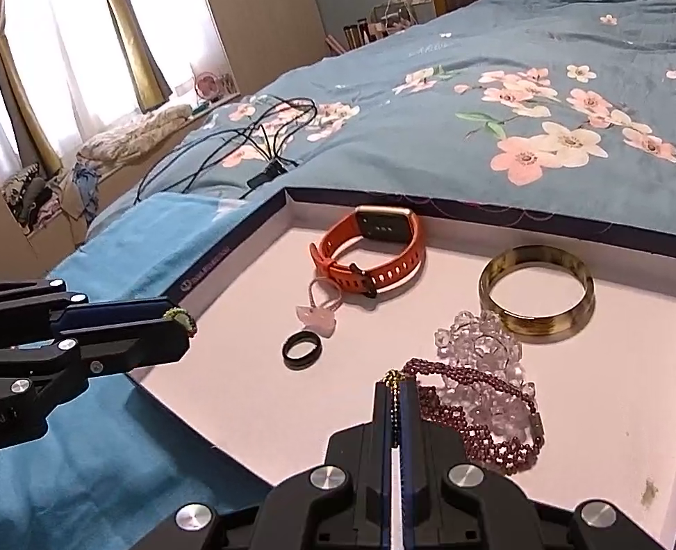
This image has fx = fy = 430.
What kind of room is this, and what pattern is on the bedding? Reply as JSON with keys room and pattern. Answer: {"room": "bedroom", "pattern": "flowers"}
Checking: how far is the spot at pixel (76, 364) from my camera right now (cm)? Digits only. Answer: 12.8
Need the closer of the spot at pixel (268, 275) and the spot at pixel (543, 390) to the camera. Answer: spot at pixel (543, 390)
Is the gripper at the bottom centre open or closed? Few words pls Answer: Closed, or nearly so
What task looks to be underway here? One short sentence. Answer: A gripper seems to be picking up or placing beaded jewellery in a shallow box.
How far does the camera sit from the orange watch located at (373, 250) (cm)? Digits only. Answer: 28.0
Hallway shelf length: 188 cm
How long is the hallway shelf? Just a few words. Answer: 188 cm
Find the distance between the spot at pixel (31, 254) and the camera. In cm, please. Digits only. Answer: 166.8
